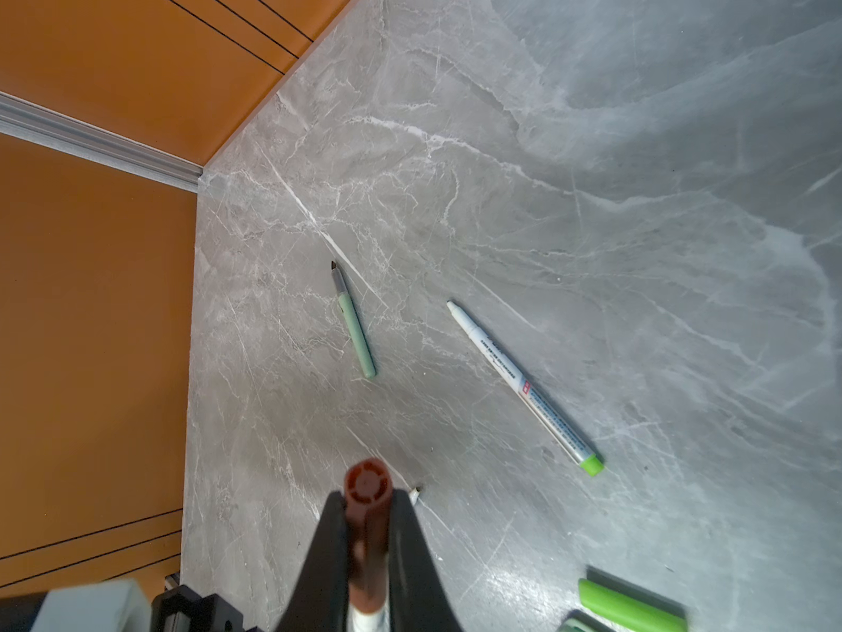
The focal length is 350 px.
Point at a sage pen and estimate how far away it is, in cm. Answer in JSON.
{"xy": [354, 323], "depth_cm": 32.9}
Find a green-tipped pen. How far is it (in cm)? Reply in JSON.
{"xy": [525, 388], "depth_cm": 21.4}
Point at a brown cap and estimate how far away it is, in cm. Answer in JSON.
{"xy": [368, 487], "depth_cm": 8.5}
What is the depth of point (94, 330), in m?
0.604
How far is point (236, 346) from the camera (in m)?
0.515
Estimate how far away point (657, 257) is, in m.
0.182
